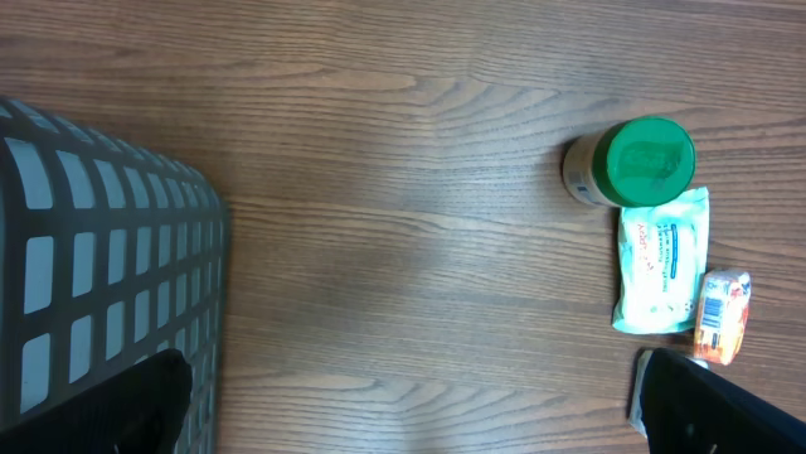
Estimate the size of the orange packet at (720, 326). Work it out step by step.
Physical span ≈ 8.2 cm
Edges: (715, 362), (729, 269)
Span in the image = √((729 − 715)² + (362 − 269)²) = 94 px
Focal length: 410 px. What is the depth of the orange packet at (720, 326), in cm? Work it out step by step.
Depth = focal length × physical span ÷ span in the image = 410 × 8.2 ÷ 94 = 35.8 cm
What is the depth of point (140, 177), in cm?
21.7
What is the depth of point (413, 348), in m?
0.389
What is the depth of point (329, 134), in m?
0.375
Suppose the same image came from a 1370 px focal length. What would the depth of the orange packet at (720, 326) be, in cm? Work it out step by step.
Depth = focal length × physical span ÷ span in the image = 1370 × 8.2 ÷ 94 = 119.5 cm
